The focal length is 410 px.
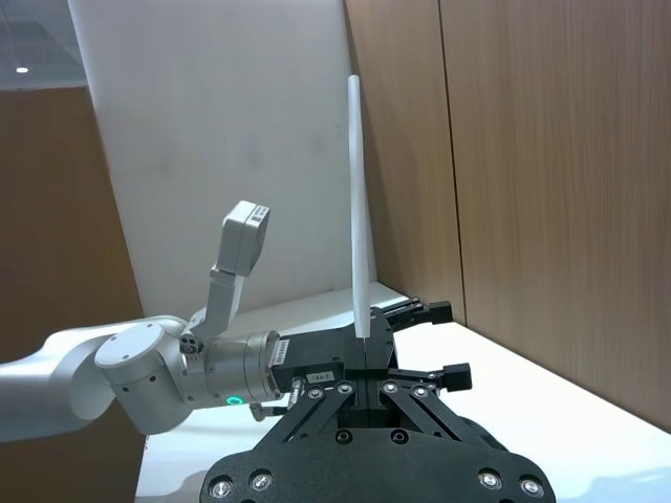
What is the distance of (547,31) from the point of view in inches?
17.34

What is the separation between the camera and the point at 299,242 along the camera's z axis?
3.242 ft

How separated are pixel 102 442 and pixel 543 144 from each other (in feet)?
3.439

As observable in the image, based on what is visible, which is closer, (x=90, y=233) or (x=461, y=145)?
(x=461, y=145)

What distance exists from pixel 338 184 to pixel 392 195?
0.530 ft

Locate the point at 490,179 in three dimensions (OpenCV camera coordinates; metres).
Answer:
(0.215, -0.102, 0.580)

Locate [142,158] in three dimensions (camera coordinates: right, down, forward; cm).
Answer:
(-39.8, -19.0, 83.5)

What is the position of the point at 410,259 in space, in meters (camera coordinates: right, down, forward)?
(0.154, 0.016, 0.874)

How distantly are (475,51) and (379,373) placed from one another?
1.784ft

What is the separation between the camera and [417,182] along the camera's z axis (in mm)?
779

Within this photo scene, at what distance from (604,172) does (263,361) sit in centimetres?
37.7

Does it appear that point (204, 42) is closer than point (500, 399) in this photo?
No

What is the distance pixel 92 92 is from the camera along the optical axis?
781 millimetres

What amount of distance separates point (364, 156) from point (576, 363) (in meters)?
0.650

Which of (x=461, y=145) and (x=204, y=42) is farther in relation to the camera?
(x=204, y=42)

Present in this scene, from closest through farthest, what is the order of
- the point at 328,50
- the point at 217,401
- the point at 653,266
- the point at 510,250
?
the point at 217,401, the point at 653,266, the point at 510,250, the point at 328,50

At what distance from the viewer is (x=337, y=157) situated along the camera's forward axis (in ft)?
3.203

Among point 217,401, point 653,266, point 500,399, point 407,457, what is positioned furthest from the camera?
point 500,399

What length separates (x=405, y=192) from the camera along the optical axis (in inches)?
32.79

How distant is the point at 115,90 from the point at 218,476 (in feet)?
2.920

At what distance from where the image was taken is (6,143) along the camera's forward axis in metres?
0.749

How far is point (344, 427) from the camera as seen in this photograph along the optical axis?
0.419 feet

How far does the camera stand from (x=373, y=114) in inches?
35.26
